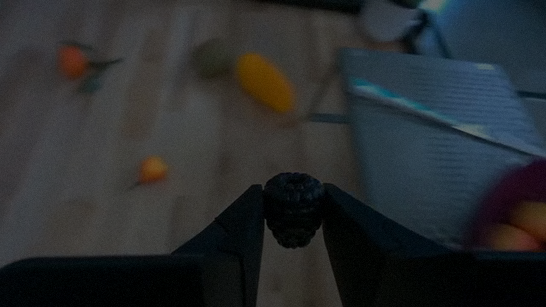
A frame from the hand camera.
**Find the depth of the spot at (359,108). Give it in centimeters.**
about 28.1 cm

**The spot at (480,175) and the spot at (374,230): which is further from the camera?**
the spot at (480,175)

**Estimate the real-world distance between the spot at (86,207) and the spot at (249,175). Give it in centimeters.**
about 19.7 cm

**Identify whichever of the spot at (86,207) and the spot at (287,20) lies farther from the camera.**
the spot at (287,20)

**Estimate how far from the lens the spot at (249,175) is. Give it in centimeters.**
about 37.6 cm

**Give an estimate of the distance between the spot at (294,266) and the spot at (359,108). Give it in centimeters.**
about 19.6 cm

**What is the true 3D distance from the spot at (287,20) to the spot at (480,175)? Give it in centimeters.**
about 42.8 cm

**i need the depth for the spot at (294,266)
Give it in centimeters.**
about 33.0 cm

